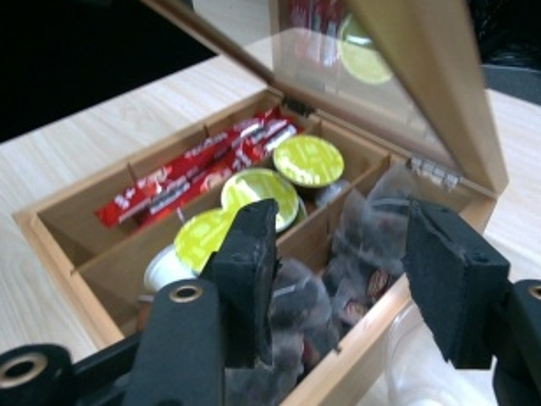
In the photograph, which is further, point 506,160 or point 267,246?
point 506,160

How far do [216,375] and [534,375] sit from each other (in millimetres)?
45

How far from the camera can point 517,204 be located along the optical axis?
0.329 m

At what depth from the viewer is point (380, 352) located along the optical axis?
202mm

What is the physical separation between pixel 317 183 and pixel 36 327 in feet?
0.753

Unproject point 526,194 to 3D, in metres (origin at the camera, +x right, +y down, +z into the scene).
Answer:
(0.241, -0.008, 0.336)

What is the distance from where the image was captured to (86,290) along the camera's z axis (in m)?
0.217

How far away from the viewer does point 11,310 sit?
0.306 meters

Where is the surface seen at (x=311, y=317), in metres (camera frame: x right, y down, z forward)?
(0.023, 0.063, 0.209)

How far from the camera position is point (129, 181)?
0.300 metres

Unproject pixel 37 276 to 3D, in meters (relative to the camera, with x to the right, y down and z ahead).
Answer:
(-0.187, 0.060, 0.326)

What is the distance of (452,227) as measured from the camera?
81 mm

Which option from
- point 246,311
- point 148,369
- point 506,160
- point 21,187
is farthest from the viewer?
point 21,187

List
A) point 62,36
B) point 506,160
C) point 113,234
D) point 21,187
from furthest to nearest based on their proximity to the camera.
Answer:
point 62,36 > point 21,187 > point 506,160 > point 113,234

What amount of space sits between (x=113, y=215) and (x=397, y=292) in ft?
0.608

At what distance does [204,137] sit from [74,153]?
0.657 feet

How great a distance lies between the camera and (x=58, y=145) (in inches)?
18.22

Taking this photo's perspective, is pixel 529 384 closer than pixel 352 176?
Yes

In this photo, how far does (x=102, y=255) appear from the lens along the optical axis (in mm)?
235

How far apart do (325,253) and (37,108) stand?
801mm

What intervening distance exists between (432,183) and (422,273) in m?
0.189

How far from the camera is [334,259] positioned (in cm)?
25.2

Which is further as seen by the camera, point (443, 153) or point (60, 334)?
point (60, 334)
